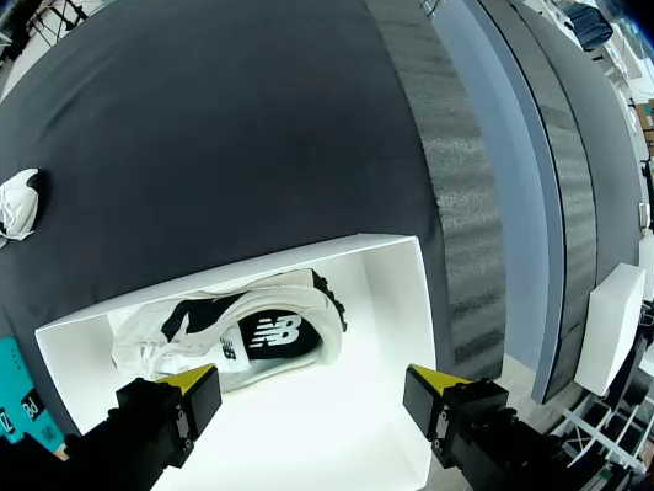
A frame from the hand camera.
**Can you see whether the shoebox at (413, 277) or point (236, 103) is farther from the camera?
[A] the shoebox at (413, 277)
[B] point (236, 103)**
B

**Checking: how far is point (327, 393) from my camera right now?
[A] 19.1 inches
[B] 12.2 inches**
B

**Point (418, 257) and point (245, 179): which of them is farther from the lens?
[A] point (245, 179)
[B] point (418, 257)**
A

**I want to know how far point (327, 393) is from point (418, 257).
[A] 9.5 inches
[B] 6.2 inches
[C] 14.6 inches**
A

